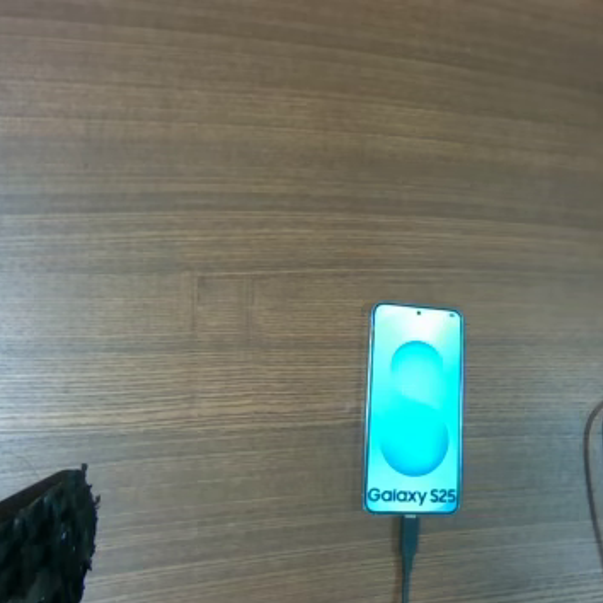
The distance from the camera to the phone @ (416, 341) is 40.3 centimeters.
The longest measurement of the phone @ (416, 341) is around 14.6 centimeters.
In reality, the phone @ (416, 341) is 7.0 centimeters wide.
